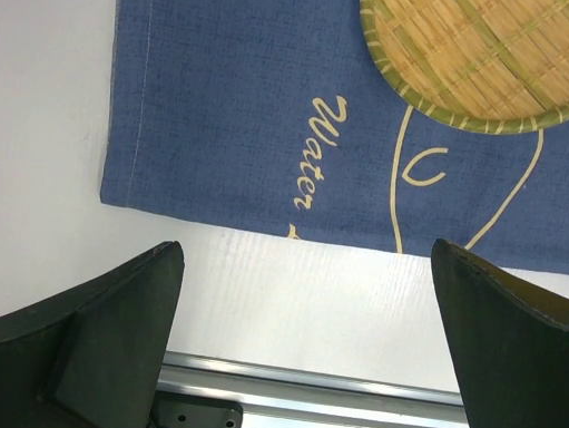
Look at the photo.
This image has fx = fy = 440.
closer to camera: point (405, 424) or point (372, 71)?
Point (372, 71).
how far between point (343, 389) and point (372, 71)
About 26.6 centimeters.
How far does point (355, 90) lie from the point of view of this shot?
Close to 30.4 centimeters.
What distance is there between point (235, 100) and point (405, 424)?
31.8 centimeters or so.
